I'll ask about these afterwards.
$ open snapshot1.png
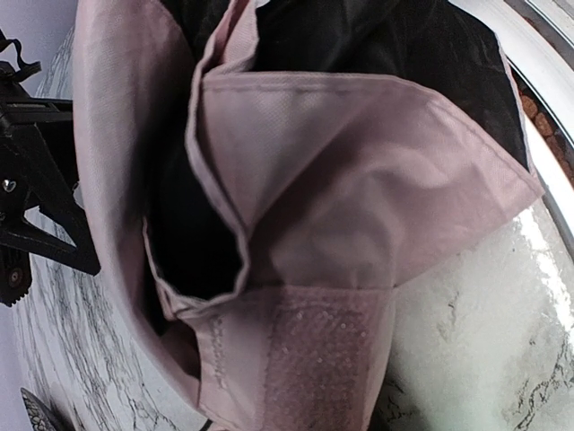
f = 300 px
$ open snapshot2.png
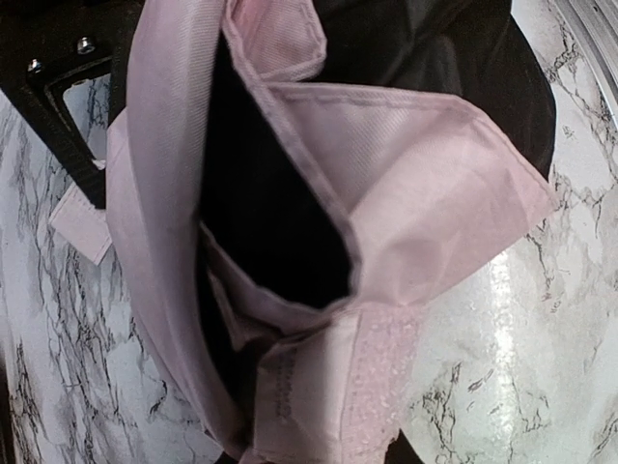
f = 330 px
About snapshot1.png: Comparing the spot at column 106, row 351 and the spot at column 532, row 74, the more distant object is the spot at column 106, row 351.
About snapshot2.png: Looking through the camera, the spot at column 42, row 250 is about 0.167 m away.
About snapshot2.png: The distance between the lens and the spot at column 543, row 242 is 0.114 m.
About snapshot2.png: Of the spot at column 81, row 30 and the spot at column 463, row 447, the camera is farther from the spot at column 463, row 447.
